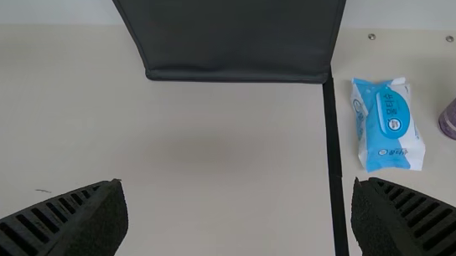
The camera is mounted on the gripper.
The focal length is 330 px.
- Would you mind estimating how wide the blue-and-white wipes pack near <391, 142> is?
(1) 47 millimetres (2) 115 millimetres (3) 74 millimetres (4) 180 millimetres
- (3)
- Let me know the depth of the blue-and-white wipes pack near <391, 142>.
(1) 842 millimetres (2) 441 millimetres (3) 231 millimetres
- (2)
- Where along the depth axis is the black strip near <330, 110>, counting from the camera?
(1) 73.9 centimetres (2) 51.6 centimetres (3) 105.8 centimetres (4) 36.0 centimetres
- (2)
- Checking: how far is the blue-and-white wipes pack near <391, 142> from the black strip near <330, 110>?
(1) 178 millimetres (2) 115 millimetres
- (2)
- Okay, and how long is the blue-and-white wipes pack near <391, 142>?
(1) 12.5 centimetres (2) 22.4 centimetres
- (1)
